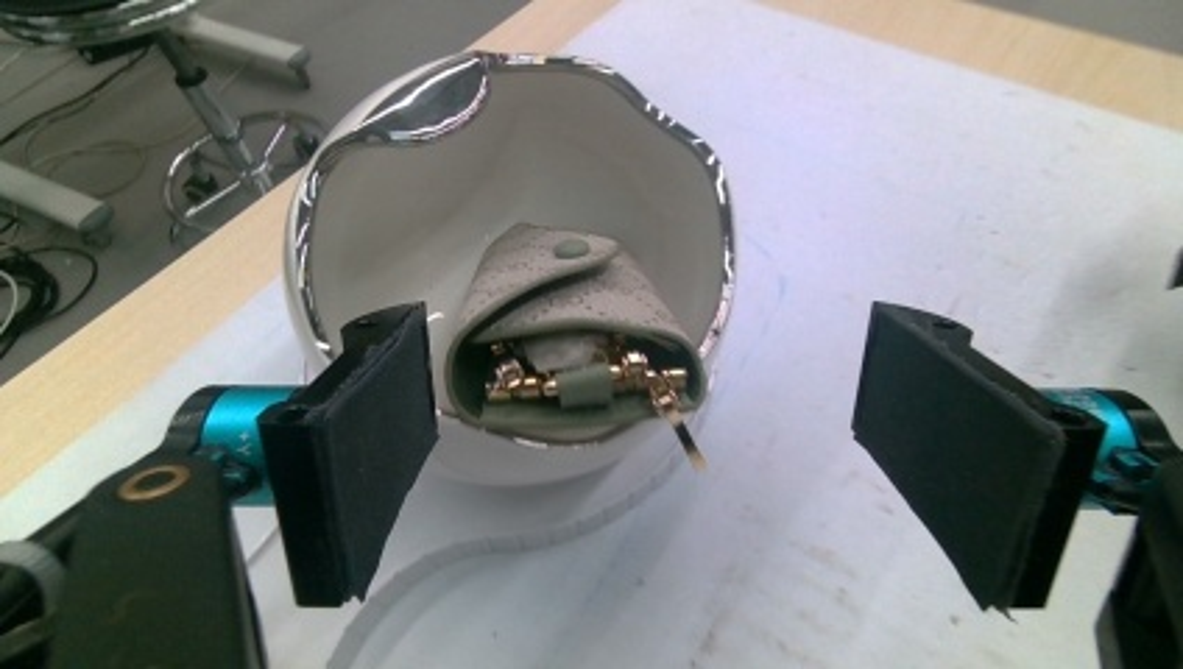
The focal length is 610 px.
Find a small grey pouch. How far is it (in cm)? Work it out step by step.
Position in the image: (567, 341)
Endpoints: (458, 315), (701, 364)
Size in the image = √((701 − 458)² + (364 − 315)²) = 248 px
Physical size ≈ 5.8 cm
Depth = focal length × physical size / size in the image = 610 × 5.8 / 248 = 14.3 cm
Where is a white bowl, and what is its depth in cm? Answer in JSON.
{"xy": [503, 140], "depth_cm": 21.3}
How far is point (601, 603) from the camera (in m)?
0.198
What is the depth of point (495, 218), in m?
0.228
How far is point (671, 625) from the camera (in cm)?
19.4
